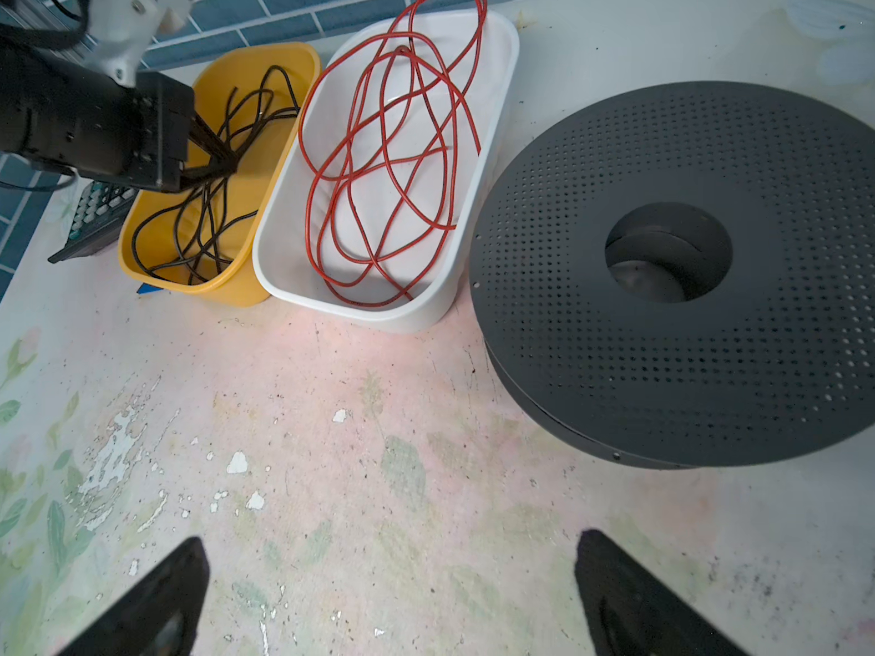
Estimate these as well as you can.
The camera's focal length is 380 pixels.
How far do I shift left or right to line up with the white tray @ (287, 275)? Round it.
left: 8 cm
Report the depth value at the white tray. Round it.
approximately 31 cm
